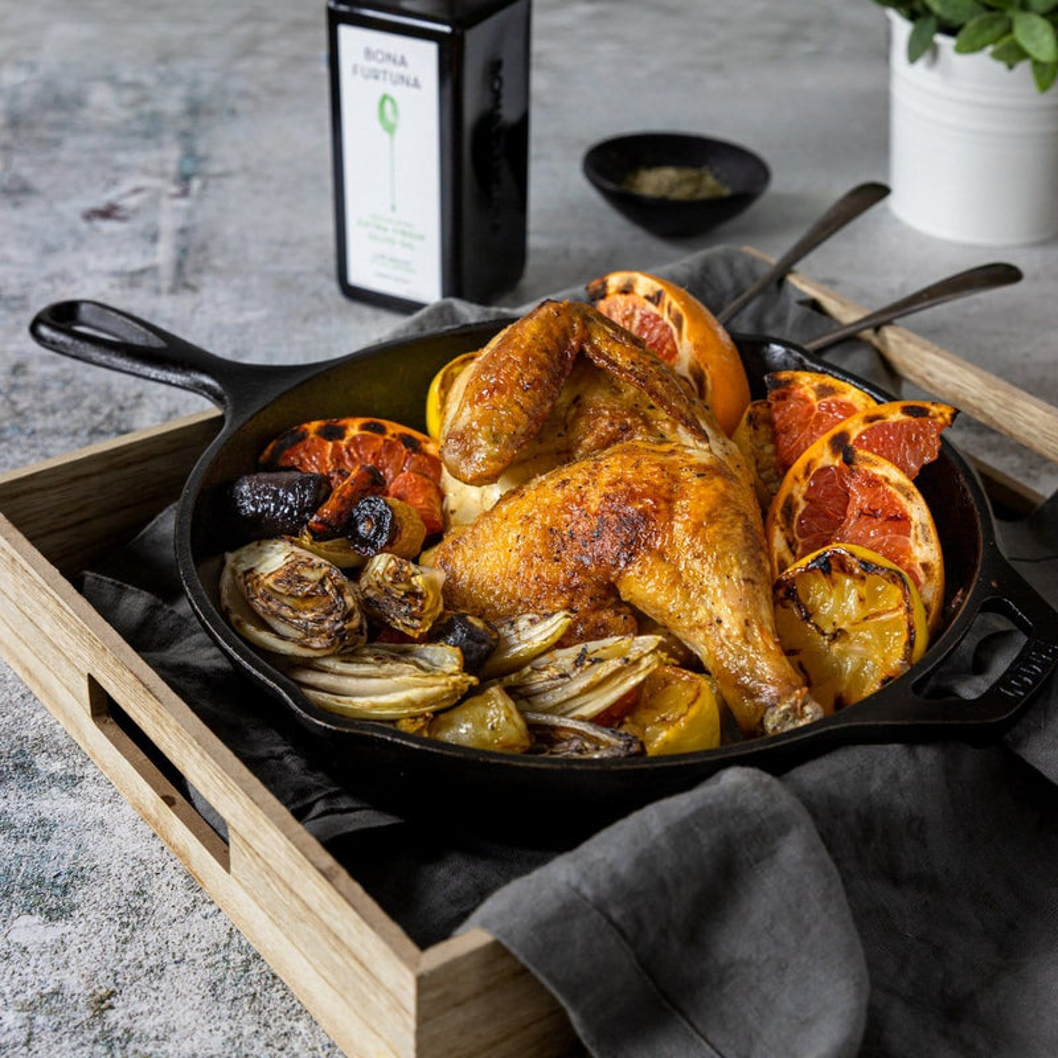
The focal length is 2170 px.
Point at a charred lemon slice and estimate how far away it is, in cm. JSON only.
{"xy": [849, 622], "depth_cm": 72.3}
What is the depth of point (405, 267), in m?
1.07
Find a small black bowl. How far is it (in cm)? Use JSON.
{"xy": [676, 152], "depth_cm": 122.7}
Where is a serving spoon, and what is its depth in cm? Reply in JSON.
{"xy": [922, 300], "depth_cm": 91.5}
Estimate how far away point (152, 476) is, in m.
0.85
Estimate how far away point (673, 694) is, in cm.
70.2
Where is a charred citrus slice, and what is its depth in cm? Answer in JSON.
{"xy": [857, 516], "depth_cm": 76.9}
